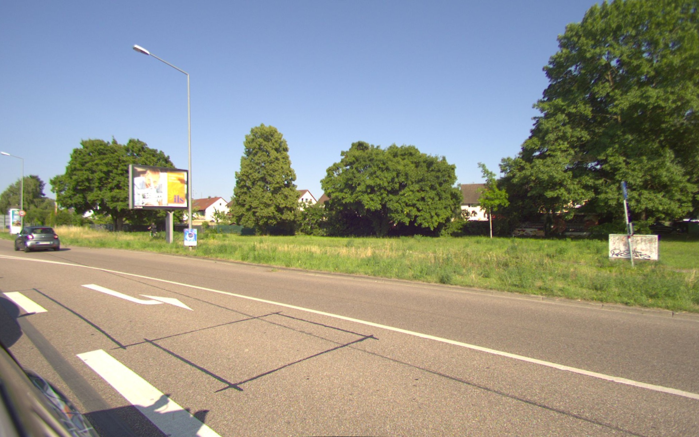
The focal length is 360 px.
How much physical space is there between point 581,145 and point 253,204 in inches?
1433

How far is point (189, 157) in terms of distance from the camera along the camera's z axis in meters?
19.8

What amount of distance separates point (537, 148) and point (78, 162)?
58.8 meters

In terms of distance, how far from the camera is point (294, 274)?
12.2 m

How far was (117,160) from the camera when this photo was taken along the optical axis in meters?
53.1

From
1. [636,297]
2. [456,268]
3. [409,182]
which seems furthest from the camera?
[409,182]

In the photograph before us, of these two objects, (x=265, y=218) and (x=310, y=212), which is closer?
(x=265, y=218)

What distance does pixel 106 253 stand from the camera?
2156cm

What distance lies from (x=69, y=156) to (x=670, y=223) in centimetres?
8073

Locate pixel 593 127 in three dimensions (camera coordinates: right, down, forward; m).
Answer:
(23.82, -8.36, 34.66)

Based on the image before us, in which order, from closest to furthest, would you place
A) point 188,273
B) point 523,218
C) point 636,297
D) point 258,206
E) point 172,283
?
point 636,297, point 172,283, point 188,273, point 523,218, point 258,206

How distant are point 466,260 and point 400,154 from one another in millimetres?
27547

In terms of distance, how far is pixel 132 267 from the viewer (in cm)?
1383

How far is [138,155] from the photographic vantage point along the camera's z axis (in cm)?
5593

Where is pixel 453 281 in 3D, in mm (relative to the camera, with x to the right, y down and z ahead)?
(2705, 1533, 8971)

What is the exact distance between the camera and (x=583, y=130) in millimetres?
32839

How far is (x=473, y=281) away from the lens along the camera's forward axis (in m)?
9.01

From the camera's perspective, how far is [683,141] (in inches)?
1266

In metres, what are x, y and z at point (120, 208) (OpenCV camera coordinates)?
(-31.74, -1.20, 51.62)

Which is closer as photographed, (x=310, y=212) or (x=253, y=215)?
(x=253, y=215)

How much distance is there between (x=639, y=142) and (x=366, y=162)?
22.8 m

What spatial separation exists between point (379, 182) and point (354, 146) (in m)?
10.9

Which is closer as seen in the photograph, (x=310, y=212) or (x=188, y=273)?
(x=188, y=273)
